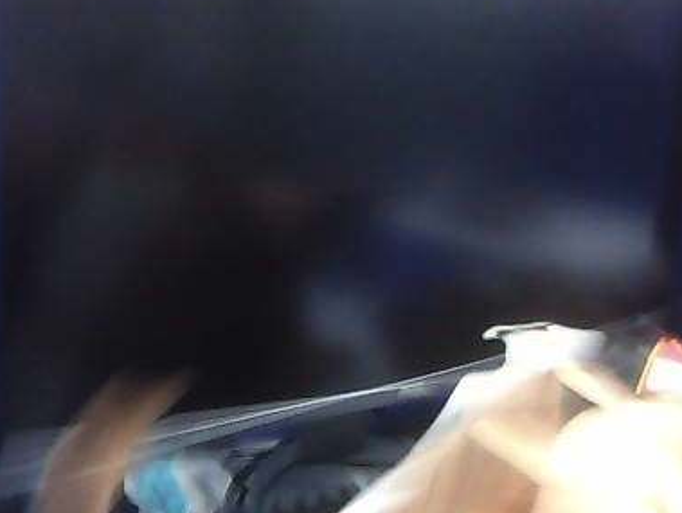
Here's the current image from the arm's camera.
Q1. How far are the spot at column 364, row 175 and the spot at column 328, row 141 from each other?
A1. about 1.5 inches

Q2. The spot at column 130, row 387 is less than 30 inches from camera, true? (Y/N)
A2. Y

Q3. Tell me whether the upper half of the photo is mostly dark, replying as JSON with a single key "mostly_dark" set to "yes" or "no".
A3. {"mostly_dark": "yes"}

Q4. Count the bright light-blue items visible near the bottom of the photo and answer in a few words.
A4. One light-blue item

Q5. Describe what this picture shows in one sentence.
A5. A blurry, mostly dark view with a brightly lit, pale and tan shape at the lower right, a blurred skin-toned shape at the lower left, and a thin shiny edge running between them above some dark and light-blue items.

